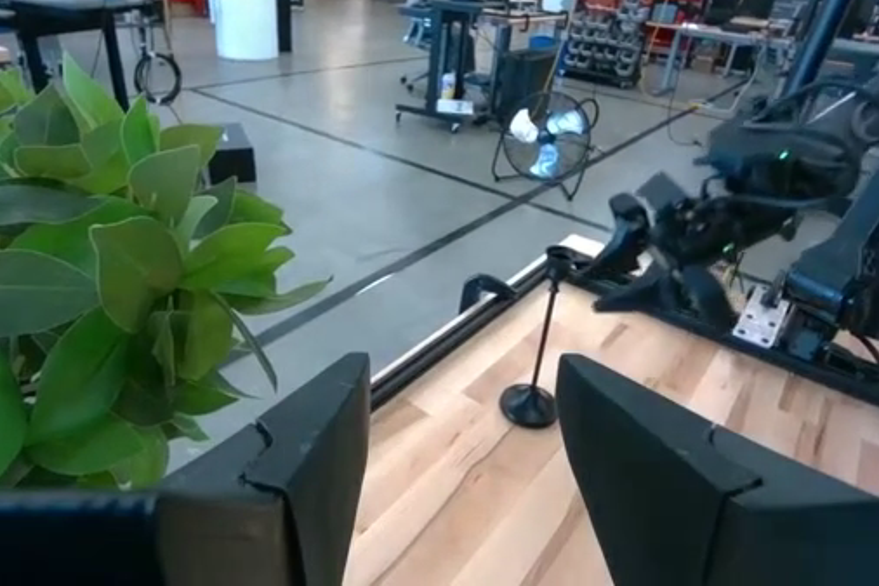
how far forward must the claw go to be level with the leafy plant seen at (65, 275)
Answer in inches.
approx. 1.3 inches

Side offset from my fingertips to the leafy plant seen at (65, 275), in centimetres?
left 9.5 centimetres

